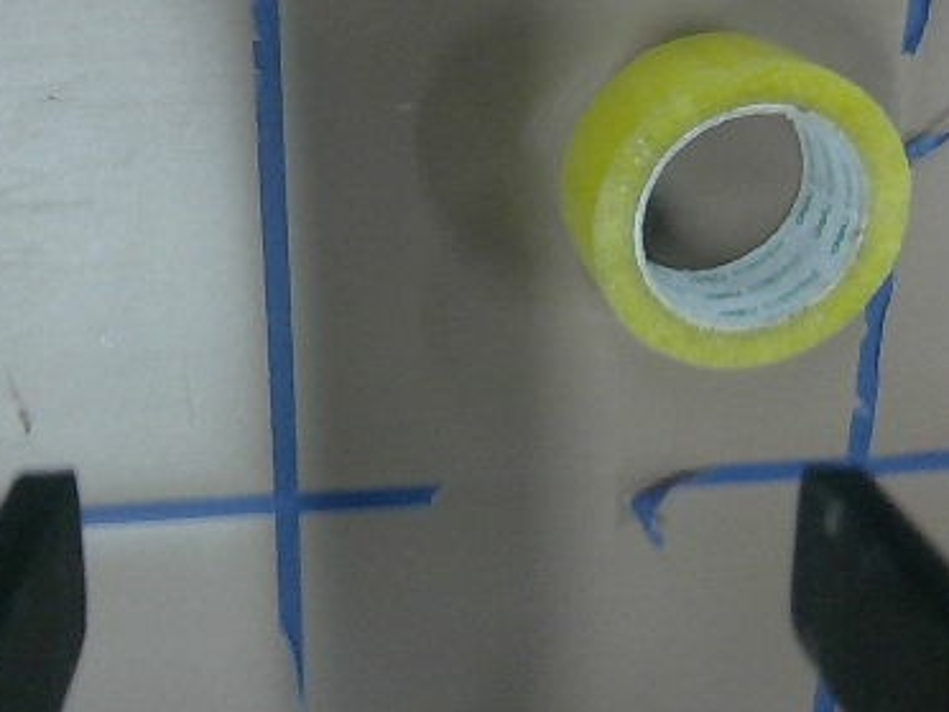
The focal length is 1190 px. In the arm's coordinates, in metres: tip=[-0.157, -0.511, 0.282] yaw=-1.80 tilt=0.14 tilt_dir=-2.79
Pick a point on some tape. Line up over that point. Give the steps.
Tape: pixel (764, 307)
Spot straight below the gripper: (338, 59)
Offset right in the picture ≈ 0.151 m
Offset up in the picture ≈ -0.088 m
Picture right, in the arm's axes = (cos(yaw), sin(yaw)) = (cos(-1.80), sin(-1.80)) = (-0.227, -0.974)
Picture up, in the arm's axes = (-sin(yaw), cos(yaw)) = (0.974, -0.227)
Move = offset right × picture right + offset up × picture up = 0.151 × (-0.227, -0.974) + (-0.088) × (0.974, -0.227) = (-0.120, -0.127) m
Goal = tip + move = (-0.157, -0.511) + (-0.120, -0.127) = (-0.277, -0.638) m
Length of the move = √((-0.120)² + (-0.127)²) = 0.175 m
Lined up before moving (within 0.02 m)? 0.175 ≥ 0.02, so no
